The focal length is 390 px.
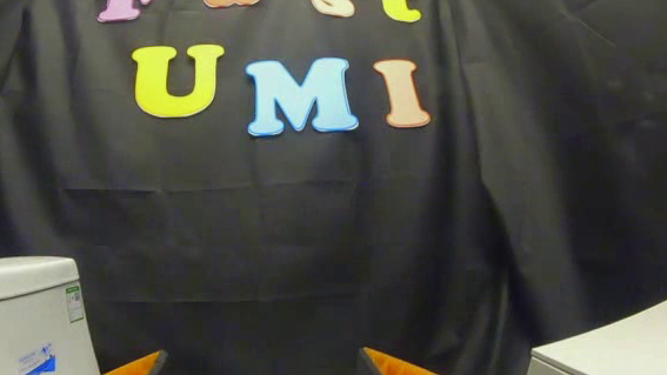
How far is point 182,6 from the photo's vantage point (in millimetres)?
1323

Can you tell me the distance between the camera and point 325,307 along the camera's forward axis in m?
1.202

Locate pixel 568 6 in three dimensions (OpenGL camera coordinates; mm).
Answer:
(780, 647, -925)

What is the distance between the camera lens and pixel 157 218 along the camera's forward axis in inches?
43.39

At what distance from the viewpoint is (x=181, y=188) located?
45.24 inches

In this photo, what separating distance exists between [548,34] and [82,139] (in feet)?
5.142

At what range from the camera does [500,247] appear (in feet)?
4.006

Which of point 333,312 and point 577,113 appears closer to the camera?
point 577,113

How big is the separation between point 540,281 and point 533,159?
1.382 feet

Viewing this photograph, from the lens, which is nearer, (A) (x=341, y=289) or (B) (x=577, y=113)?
(B) (x=577, y=113)

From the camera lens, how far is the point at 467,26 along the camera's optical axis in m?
1.450

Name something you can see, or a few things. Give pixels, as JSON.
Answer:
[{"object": "white cabinet", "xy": [665, 368]}]

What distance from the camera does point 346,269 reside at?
1.243 m

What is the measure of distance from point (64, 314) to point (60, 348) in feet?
0.206

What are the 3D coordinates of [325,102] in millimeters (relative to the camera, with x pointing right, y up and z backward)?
(-23, 348, -1358)

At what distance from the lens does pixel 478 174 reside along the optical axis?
4.405 ft

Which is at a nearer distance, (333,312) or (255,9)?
(333,312)

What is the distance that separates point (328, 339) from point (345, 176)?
627 mm
